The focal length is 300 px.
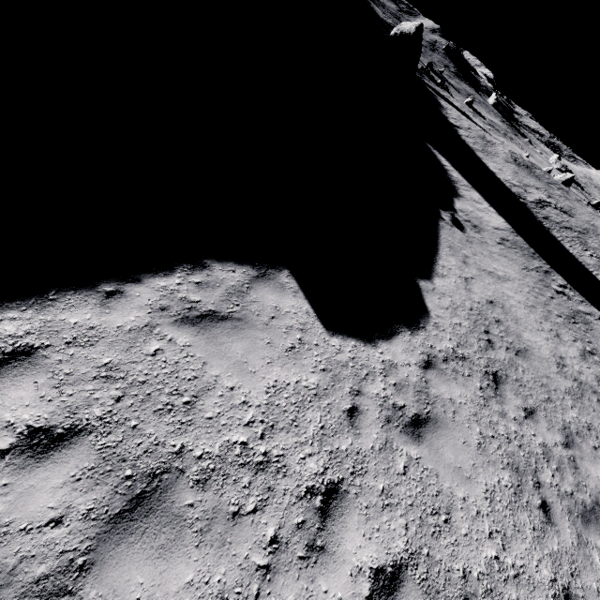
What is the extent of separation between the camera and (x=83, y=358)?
3.69 meters

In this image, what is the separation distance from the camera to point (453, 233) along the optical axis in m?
12.9

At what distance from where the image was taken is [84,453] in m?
3.12

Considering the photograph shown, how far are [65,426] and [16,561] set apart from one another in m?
1.09

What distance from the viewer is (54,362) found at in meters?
3.53

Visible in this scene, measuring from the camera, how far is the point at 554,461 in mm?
6461

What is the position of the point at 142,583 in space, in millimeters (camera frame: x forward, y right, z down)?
(2725, -1435, 2576)

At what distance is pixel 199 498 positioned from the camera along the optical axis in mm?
3299

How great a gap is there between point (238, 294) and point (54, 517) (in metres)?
3.62

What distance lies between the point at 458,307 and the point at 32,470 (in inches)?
381

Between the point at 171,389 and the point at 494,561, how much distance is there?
523cm

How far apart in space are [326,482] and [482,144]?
2939cm

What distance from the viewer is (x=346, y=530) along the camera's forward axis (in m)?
3.74

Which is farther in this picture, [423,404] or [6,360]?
[423,404]

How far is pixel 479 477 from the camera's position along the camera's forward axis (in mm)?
5242

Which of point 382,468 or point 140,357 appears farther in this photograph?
point 382,468

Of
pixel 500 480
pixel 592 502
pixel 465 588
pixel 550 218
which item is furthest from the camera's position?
pixel 550 218

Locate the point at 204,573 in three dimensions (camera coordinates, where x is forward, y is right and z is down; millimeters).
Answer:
(2943, -934, 2681)

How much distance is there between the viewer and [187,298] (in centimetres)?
493

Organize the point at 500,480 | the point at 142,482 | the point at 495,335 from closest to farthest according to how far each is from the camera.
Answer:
1. the point at 142,482
2. the point at 500,480
3. the point at 495,335

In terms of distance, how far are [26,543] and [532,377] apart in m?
10.6

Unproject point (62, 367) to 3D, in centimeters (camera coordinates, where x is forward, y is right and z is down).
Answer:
(353, -280, 80)

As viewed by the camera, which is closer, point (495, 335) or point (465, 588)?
point (465, 588)
